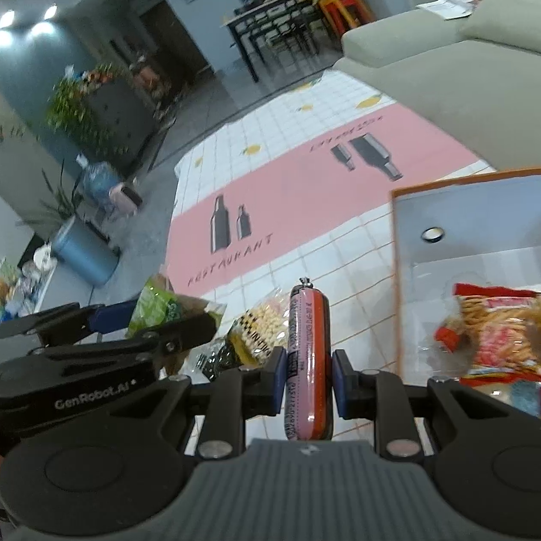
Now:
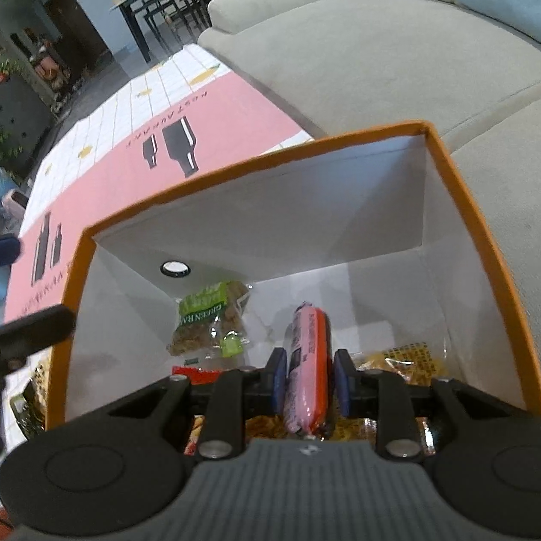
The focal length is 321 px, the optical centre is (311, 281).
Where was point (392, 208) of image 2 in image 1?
out of view
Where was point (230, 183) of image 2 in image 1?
[500, 181]
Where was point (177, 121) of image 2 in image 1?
[361, 136]
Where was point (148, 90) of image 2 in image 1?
[309, 106]
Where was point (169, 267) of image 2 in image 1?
[427, 234]
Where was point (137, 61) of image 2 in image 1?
[239, 80]
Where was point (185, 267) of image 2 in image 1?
[438, 234]
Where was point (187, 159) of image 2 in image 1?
[385, 167]
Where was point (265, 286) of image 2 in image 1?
[486, 258]
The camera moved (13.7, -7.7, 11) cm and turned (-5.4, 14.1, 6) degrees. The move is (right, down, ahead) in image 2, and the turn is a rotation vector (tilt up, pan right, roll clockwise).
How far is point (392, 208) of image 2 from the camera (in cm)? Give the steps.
Same point in image 1: out of view, so can't triangulate
Depth ≈ 18.3 cm
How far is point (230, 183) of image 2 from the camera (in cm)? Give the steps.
Same point in image 1: (500, 181)
Lens distortion: too large to triangulate
Depth ≈ 15.4 cm
